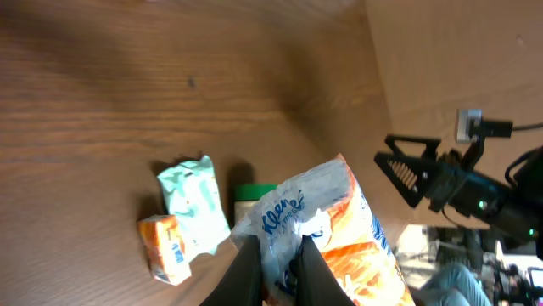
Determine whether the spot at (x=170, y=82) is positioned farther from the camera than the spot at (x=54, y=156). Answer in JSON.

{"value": true}

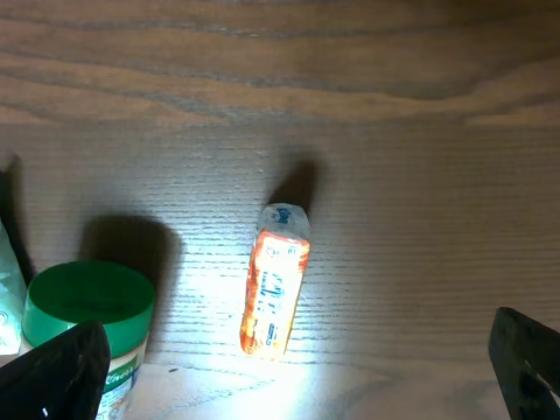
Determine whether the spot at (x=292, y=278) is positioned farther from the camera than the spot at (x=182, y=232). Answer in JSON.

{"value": false}

